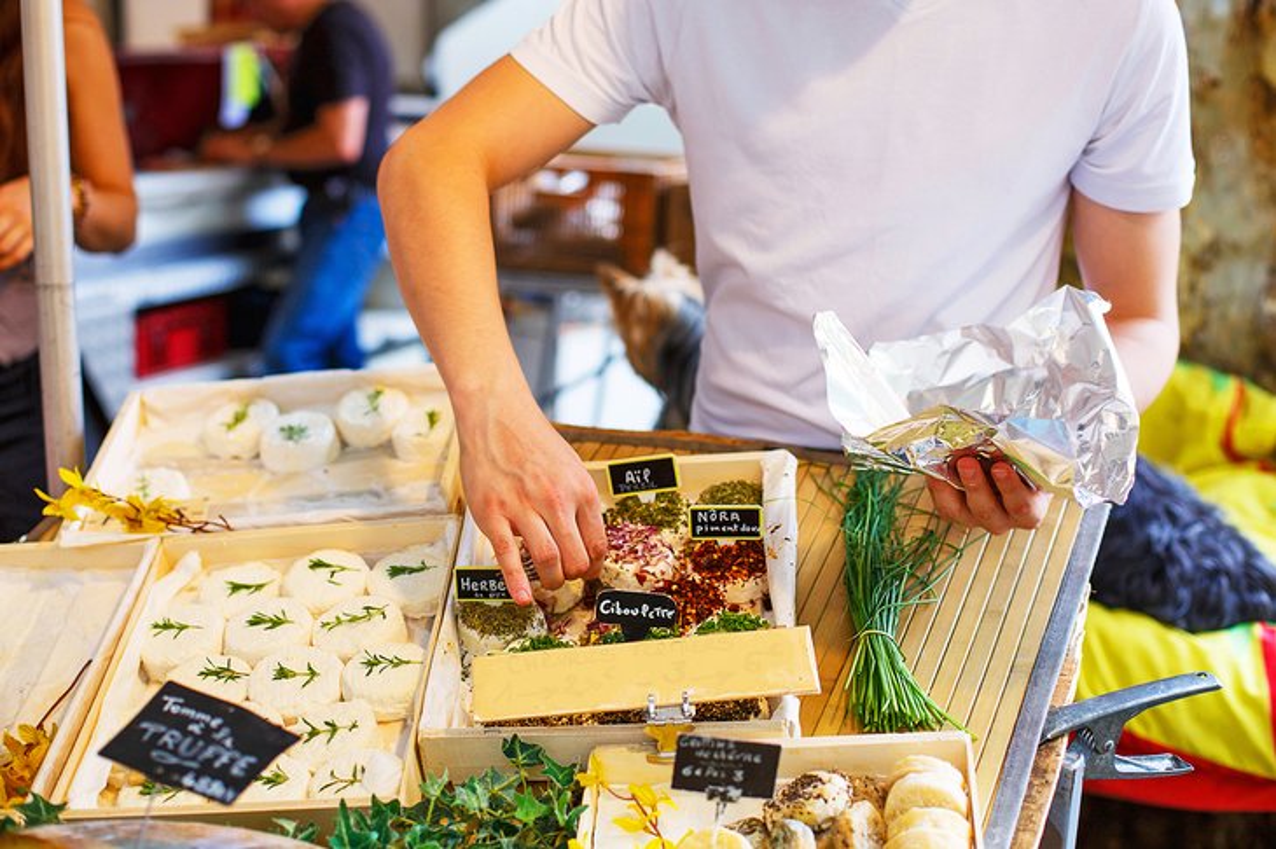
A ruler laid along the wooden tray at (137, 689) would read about 1.2 ft.
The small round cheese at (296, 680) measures 0.2 ft across.
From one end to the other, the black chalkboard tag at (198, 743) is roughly 0.4 ft.
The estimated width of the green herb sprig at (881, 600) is 0.2 ft.
